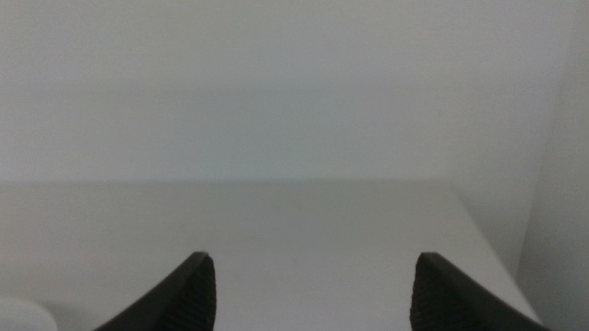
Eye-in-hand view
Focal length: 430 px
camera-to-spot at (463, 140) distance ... 66 centimetres
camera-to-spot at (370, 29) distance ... 59 centimetres
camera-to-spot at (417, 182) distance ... 65 centimetres
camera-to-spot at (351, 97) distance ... 64 centimetres
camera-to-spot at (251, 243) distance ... 50 centimetres
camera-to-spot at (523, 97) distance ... 63 centimetres
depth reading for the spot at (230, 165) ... 69 centimetres
